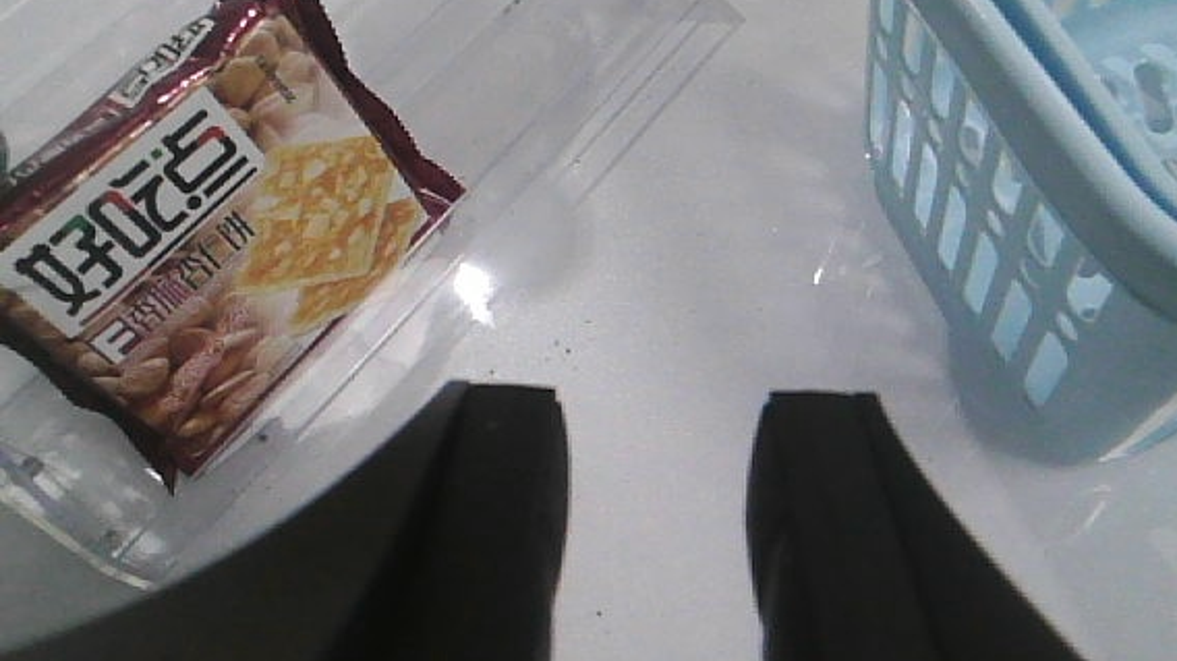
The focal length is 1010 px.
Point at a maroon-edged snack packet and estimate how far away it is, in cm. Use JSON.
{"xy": [237, 195], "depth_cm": 33.4}
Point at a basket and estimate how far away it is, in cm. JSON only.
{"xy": [1032, 177], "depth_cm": 22.9}
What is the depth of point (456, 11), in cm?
49.5
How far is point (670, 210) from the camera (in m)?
0.430
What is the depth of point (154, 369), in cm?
33.3
